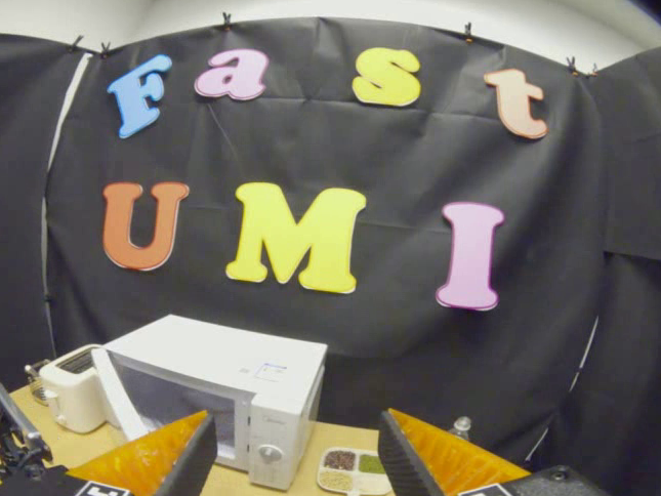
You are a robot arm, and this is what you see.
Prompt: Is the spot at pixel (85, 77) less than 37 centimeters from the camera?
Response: nope

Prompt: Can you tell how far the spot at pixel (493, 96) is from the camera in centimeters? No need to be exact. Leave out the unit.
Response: 80

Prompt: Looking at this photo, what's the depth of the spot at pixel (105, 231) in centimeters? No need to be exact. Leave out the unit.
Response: 91

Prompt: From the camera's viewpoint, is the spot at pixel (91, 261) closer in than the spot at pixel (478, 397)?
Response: nope

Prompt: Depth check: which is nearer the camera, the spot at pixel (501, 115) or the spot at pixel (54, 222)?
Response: spot at pixel (501, 115)

